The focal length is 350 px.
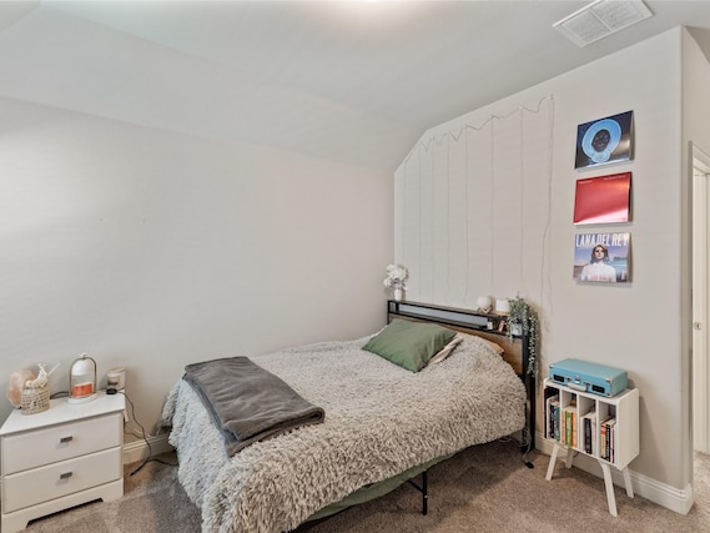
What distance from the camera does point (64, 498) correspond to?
6.59 ft

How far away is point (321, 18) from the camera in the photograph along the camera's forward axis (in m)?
1.90

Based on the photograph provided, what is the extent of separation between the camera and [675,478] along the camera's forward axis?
1.89 meters

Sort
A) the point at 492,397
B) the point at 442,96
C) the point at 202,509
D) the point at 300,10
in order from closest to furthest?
the point at 202,509, the point at 300,10, the point at 492,397, the point at 442,96

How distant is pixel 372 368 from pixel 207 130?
217 centimetres

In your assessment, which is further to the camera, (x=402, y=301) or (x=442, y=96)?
(x=402, y=301)

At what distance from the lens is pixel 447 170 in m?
3.23

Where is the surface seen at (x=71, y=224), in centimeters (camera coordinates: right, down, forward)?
(-180, -27, 234)

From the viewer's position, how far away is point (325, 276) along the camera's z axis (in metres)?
3.39

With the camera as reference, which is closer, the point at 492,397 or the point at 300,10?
the point at 300,10

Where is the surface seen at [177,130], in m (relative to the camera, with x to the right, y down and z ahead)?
(-1.29, -1.00, 2.65)

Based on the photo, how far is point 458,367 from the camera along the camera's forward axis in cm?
241

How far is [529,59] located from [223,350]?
302 centimetres

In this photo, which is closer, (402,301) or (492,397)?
(492,397)

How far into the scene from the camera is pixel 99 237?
7.95ft

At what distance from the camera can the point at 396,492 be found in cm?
210

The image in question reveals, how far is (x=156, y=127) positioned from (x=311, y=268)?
62.9 inches

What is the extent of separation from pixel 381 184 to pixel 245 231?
1.54 meters

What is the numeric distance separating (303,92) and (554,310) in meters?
2.44

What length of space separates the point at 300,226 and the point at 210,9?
1.69m

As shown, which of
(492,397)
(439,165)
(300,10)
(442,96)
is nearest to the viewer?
(300,10)

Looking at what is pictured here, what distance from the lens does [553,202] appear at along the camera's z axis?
2431 mm

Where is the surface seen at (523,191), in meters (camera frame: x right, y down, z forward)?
(1.27, -0.56, 2.61)
